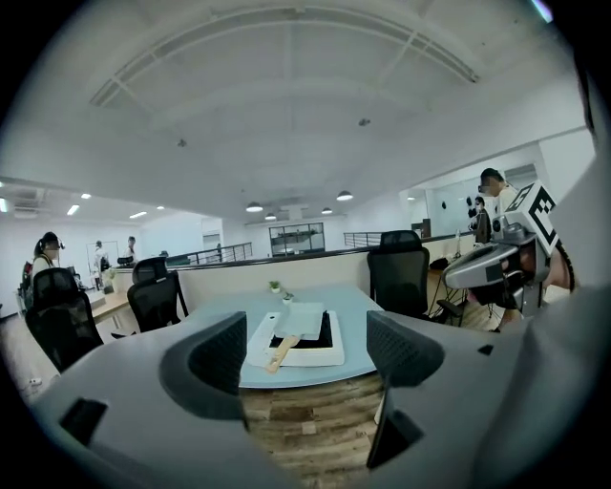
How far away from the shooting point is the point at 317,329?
1.523 ft

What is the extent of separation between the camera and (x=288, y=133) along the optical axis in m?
2.82

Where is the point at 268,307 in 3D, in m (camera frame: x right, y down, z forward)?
(-0.257, 0.421, 0.876)

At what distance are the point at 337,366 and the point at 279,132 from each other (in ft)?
12.52

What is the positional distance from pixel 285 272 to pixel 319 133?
3.33 metres

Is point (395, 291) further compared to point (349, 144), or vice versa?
point (349, 144)

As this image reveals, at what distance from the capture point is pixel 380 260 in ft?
3.61

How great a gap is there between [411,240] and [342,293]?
2.331 ft

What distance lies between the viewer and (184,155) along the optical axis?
2.40m

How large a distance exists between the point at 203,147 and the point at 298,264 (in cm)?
369.7

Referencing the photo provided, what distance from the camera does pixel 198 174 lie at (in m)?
3.04

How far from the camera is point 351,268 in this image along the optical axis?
121.1 centimetres

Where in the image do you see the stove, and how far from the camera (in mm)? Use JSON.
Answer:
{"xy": [320, 356], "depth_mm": 388}

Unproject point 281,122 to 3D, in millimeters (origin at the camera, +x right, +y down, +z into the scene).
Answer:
(-568, -2517, 2486)

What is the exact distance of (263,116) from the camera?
224.8 cm

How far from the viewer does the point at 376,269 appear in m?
1.10

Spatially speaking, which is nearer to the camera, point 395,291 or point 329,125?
point 395,291

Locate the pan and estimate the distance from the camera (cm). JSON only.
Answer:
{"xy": [301, 320], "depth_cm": 53.6}

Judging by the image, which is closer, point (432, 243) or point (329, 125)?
point (432, 243)
